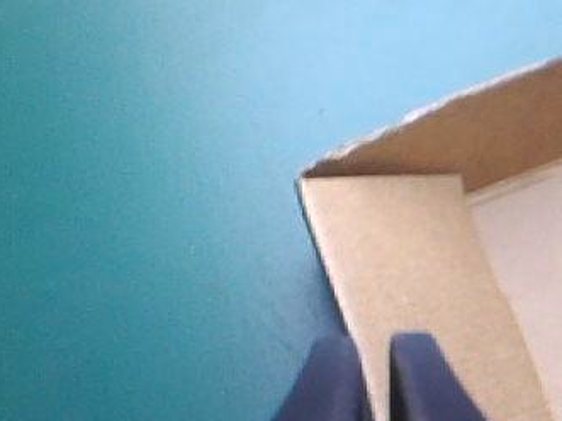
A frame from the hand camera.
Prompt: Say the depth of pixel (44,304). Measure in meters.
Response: 0.455 meters

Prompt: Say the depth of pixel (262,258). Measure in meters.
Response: 0.446 meters

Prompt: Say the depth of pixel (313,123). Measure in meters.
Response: 0.465 meters

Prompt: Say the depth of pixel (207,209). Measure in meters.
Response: 0.458 meters

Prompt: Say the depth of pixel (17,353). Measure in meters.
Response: 0.449 meters

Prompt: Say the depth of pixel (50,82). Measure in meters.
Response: 0.495 meters

